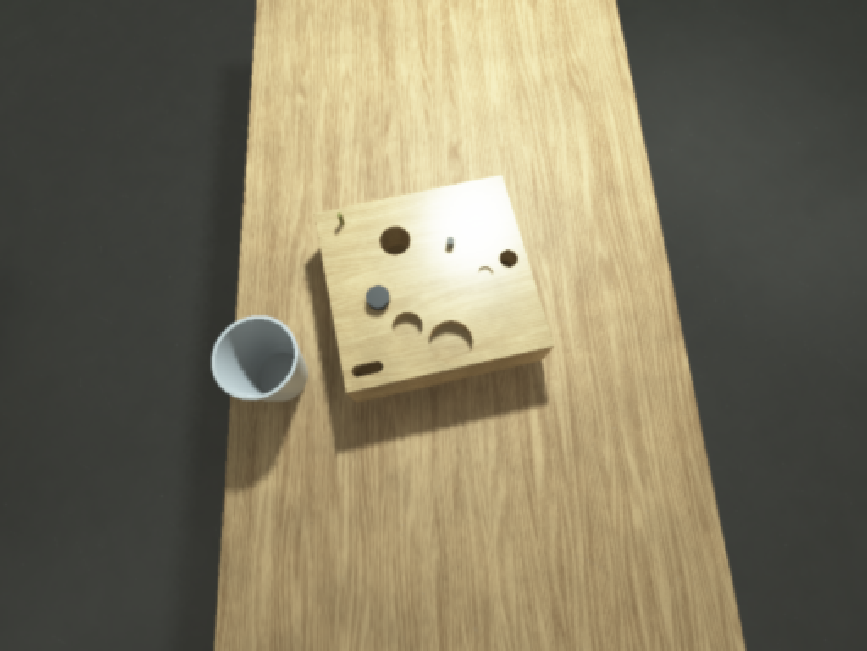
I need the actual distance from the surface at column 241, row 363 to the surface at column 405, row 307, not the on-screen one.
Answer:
Approx. 181 millimeters.
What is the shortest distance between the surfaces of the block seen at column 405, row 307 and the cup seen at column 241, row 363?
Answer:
Approx. 37 millimeters.
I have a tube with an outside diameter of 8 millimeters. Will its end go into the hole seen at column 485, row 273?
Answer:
Yes.
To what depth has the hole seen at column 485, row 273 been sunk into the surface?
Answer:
Approx. 4 millimeters.
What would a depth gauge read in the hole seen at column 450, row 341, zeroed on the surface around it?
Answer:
Approx. 14 millimeters.
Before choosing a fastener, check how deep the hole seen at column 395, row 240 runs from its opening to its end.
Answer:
Approx. 46 millimeters.
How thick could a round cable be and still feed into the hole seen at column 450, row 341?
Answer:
Approx. 45 millimeters.
